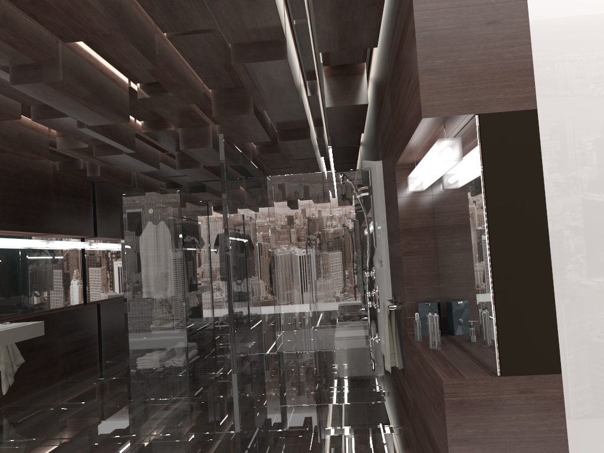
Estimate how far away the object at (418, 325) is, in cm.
262.0
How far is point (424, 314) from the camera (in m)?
2.727
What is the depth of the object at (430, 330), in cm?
239.8
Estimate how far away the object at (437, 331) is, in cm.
236.1
